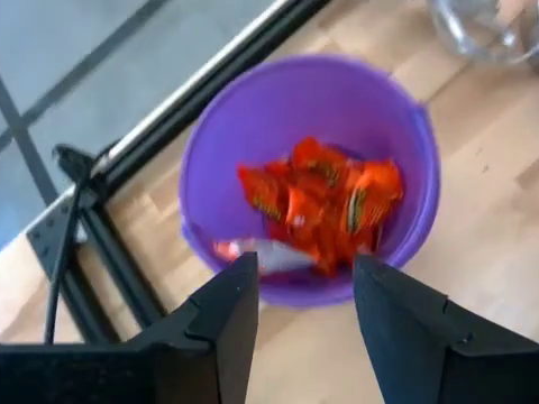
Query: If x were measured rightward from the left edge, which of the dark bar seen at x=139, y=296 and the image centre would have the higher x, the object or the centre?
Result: The centre.
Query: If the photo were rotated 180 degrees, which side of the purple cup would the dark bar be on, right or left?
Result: Right.
